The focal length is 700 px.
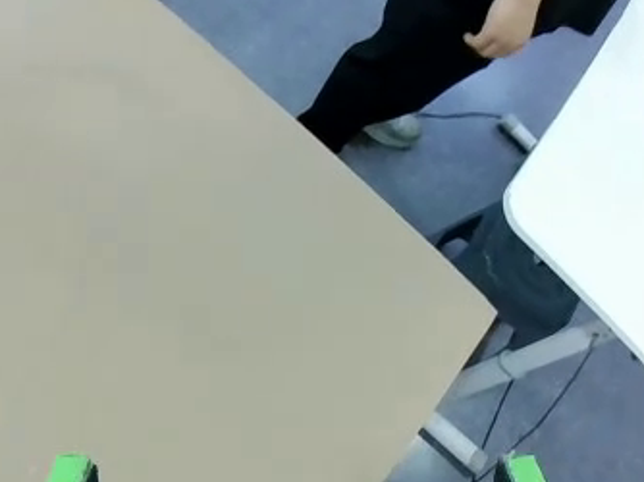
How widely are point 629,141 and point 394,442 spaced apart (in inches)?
26.58

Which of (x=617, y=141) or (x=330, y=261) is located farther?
(x=617, y=141)

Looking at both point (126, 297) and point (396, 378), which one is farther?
point (396, 378)

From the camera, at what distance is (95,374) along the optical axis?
2.117 feet

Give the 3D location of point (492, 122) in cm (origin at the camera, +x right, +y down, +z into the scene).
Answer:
(56.1, -39.2, 223.4)

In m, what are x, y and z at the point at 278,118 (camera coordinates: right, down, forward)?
(-0.051, -0.149, 0.837)

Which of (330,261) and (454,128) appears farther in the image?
(454,128)

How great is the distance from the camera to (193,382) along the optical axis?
0.677 meters

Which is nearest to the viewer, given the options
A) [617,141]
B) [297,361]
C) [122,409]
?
[122,409]

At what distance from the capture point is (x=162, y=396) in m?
0.661

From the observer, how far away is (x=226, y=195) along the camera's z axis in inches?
30.32

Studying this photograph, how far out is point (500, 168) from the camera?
216.5cm

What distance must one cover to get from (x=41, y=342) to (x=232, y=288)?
20.7cm

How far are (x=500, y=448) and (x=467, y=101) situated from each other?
1100 mm

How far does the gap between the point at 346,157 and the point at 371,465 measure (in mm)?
1341

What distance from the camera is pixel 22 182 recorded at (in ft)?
2.265

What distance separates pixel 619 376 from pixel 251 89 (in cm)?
168.6

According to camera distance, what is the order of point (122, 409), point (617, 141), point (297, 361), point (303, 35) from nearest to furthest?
point (122, 409)
point (297, 361)
point (617, 141)
point (303, 35)

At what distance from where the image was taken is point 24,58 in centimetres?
74.6

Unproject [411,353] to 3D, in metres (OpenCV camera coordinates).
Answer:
(0.102, 0.126, 0.779)

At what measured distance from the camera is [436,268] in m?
0.837

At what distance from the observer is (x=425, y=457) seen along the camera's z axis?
5.643 ft

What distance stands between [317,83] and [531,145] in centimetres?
74.4
